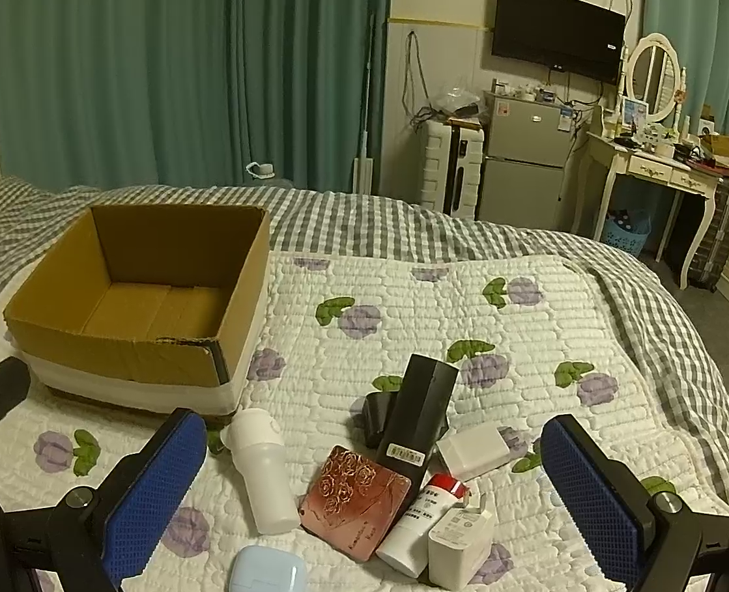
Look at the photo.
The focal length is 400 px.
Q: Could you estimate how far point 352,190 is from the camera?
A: Approximately 2.32 metres.
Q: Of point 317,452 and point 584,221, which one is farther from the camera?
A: Point 584,221 is further.
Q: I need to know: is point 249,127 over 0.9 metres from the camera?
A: Yes
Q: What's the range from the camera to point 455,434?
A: Roughly 0.33 metres from the viewpoint.
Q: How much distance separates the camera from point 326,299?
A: I'd estimate 0.45 metres.
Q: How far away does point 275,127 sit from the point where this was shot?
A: I'd say 2.19 metres.
